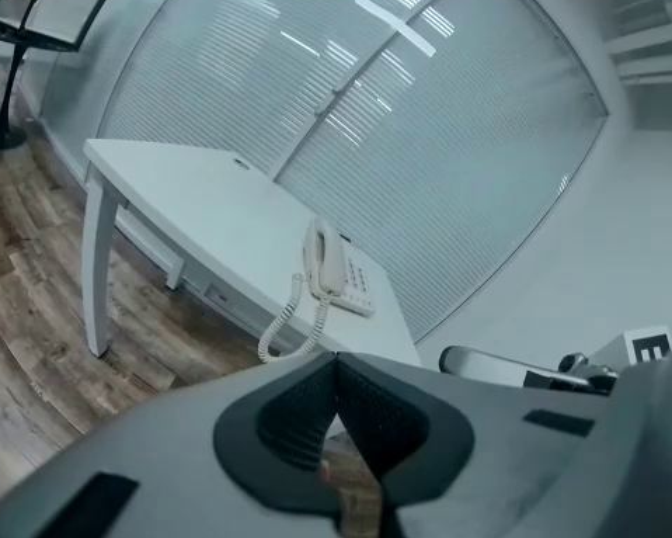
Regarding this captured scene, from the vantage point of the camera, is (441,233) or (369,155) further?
(441,233)

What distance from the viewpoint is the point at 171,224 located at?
24.9 centimetres

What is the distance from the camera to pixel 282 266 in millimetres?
380

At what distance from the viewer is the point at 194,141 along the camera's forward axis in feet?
2.317

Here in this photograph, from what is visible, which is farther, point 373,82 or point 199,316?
point 199,316

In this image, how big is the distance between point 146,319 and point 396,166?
1241mm

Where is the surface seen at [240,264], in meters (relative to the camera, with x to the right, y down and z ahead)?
(-0.140, -0.005, 0.297)

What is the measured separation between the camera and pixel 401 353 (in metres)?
0.438

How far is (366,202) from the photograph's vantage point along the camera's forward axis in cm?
83.5

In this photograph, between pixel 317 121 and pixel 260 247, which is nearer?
pixel 260 247

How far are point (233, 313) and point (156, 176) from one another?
0.916 metres

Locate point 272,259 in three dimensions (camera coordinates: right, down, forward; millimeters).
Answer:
(-114, -17, 374)

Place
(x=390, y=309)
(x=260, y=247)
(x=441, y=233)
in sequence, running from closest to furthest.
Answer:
(x=260, y=247)
(x=390, y=309)
(x=441, y=233)

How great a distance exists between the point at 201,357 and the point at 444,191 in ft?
4.172

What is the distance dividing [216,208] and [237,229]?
0.061m

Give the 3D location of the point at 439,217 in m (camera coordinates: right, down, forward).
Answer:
(0.452, -0.220, 0.845)

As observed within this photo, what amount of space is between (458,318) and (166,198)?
123.3 cm

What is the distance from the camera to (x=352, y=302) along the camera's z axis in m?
0.410

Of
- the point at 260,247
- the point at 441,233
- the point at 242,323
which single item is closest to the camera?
the point at 260,247

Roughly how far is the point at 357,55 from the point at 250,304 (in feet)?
3.002

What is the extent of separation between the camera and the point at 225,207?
0.386 m

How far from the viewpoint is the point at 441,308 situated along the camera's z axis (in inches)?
40.77

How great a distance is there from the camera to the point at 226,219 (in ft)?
1.165
